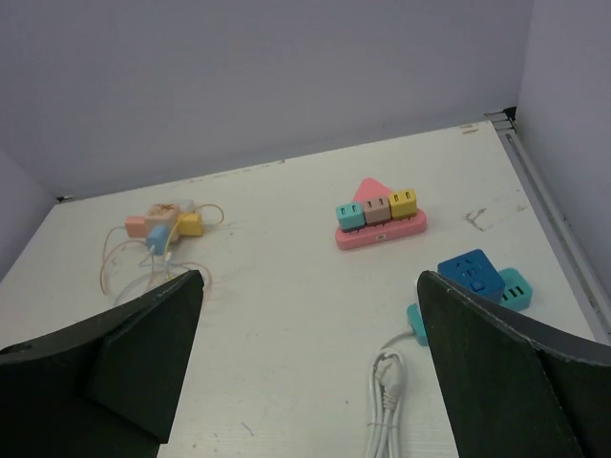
Who's closer to the camera, the spot at pixel 506,65 or the spot at pixel 325,430?
spot at pixel 325,430
Compute the depth of the spot at pixel 369,152 in camera coordinates. I need it in mm. Just the number.
791
Report the depth value at the spot at pixel 56,56. I need it in mm. Just the number.
732
Camera distance of the spot at pixel 218,41 in mm? Just the number.
697
